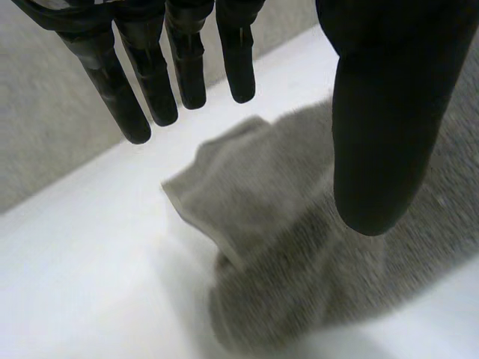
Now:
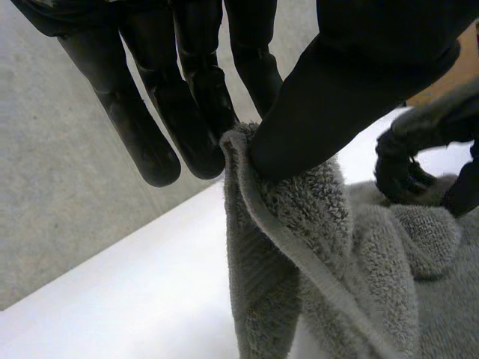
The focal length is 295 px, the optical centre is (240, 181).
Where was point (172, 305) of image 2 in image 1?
[146, 197]
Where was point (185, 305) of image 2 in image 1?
[156, 197]
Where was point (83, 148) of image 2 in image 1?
[61, 54]
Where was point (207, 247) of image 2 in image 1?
[183, 150]
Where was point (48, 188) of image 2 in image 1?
[32, 96]
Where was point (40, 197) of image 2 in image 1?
[25, 105]
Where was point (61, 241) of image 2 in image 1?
[54, 148]
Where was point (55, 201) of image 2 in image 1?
[41, 109]
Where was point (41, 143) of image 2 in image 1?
[15, 47]
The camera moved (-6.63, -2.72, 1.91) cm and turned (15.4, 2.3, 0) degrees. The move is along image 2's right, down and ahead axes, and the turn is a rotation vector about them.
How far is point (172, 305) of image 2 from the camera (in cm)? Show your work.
Same point in image 1: (146, 197)
Lens distortion: small
Without the rotation = (146, 197) rotated by (-15.4, -2.3, 0) degrees = (127, 281)
Parallax in x = 127 - 172 = -45 px
Pixels from centre = 127 - 240 = -113 px
Depth = (focal length * move right - pixels from centre * move ahead) / parallax = (295 * (-6.63) - (-113) * 1.91) / (-45) = (-1955.85 - (-215.83)) / (-45) = -1740.02 / (-45) = 38.7 cm
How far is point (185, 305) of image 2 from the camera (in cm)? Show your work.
Same point in image 1: (156, 197)
Lens distortion: small
Without the rotation = (156, 197) rotated by (-15.4, -2.3, 0) degrees = (138, 281)
Parallax in x = 138 - 185 = -47 px
Pixels from centre = 138 - 240 = -102 px
Depth = (focal length * move right - pixels from centre * move ahead) / parallax = (295 * (-6.63) - (-102) * 1.91) / (-47) = (-1955.85 - (-194.82)) / (-47) = -1761.03 / (-47) = 37.5 cm
